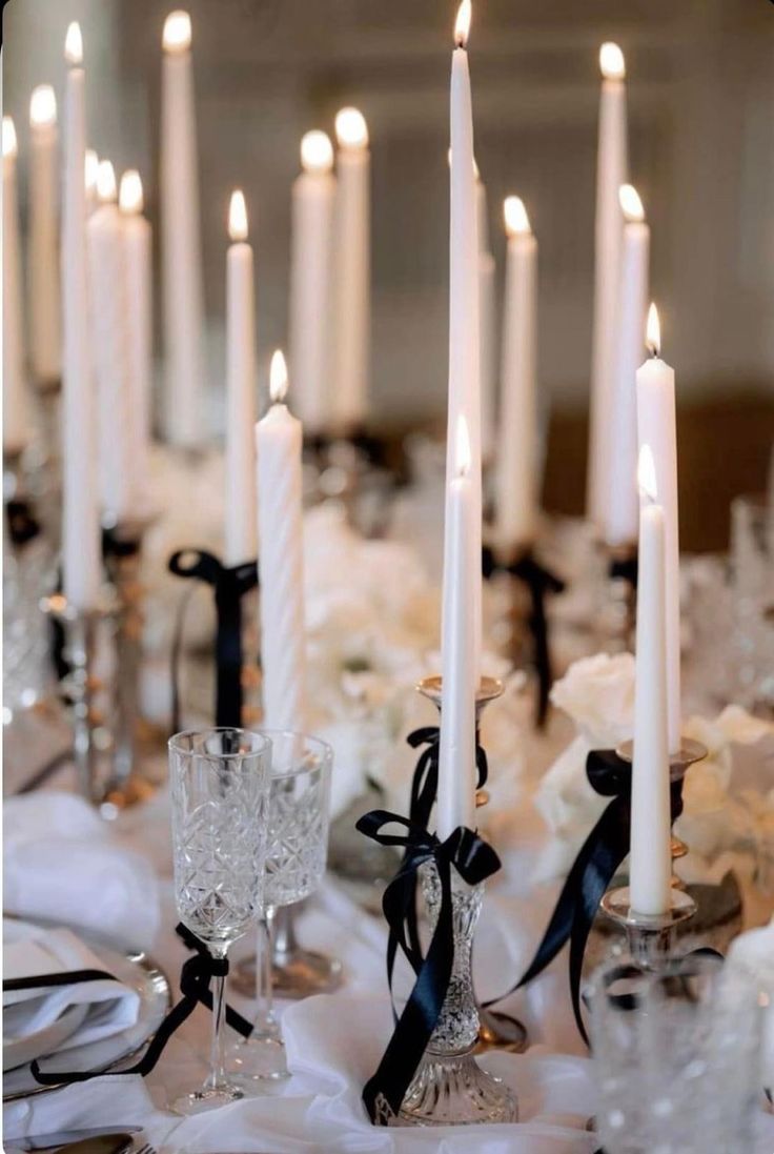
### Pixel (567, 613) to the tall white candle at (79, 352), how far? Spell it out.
seventy-four centimetres

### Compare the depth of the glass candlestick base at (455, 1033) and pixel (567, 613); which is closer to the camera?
the glass candlestick base at (455, 1033)

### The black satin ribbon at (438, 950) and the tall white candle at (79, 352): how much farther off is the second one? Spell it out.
forty-seven centimetres

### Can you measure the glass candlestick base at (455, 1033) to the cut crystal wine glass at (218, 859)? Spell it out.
fifteen centimetres

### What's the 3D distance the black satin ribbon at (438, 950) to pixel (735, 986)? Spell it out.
nineteen centimetres

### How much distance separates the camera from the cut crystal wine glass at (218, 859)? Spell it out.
one hundred eleven centimetres

